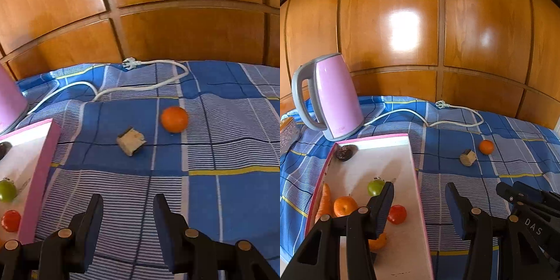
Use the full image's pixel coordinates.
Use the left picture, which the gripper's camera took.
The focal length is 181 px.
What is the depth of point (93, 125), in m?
0.30
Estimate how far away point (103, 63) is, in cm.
44.8
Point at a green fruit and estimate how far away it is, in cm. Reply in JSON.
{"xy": [5, 190], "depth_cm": 21.0}
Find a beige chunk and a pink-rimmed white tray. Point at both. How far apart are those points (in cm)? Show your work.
Beige chunk: at (131, 141), depth ≈ 23.0 cm
Pink-rimmed white tray: at (43, 150), depth ≈ 24.1 cm
Gap across the image ≈ 12.6 cm
Depth gap = 24.1 - 23.0 = 1.1 cm
Straight-line distance = √(gap across the image² + depth gap²) = √(12.6² + 1.1²) = 12.6 cm
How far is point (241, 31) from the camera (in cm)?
30.7
